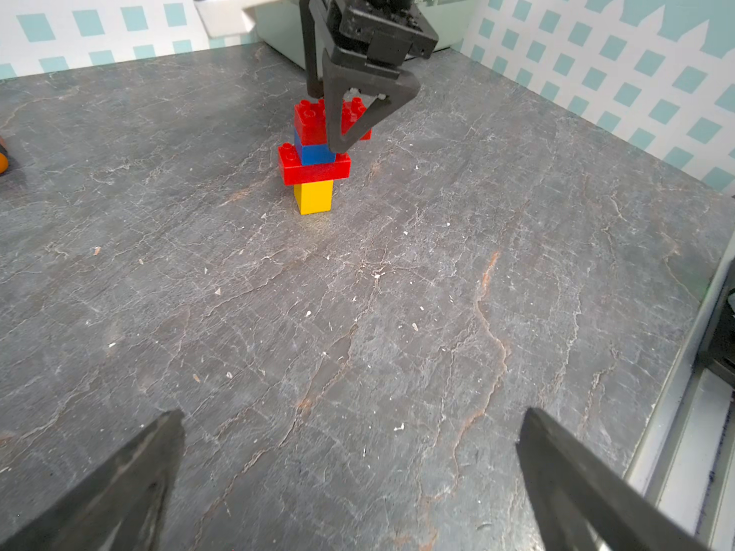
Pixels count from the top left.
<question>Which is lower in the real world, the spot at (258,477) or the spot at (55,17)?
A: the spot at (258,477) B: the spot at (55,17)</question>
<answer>A</answer>
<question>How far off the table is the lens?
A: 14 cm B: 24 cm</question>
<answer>B</answer>
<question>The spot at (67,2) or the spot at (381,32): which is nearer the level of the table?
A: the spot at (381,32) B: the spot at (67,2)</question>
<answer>B</answer>
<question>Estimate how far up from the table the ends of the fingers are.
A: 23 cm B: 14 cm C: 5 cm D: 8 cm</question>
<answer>B</answer>
